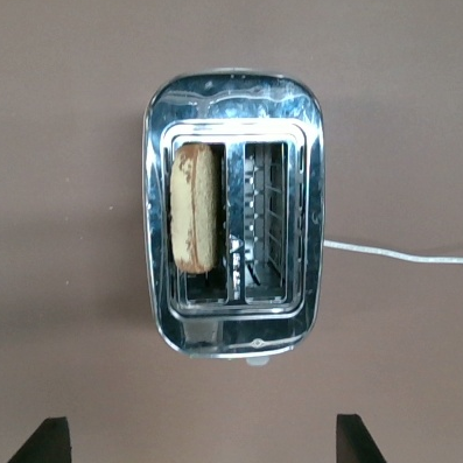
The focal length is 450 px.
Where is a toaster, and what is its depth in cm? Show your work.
Pixel: (233, 327)
Edge pixels: (233, 71), (233, 358)
Size in pixels = 358 - 71 = 287 px
Physical size ≈ 24.3 cm
Depth = focal length × physical size / size in pixels = 450 × 24.3 / 287 = 38.1 cm
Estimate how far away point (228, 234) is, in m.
0.391
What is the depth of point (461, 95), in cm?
55.0
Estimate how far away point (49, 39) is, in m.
0.503
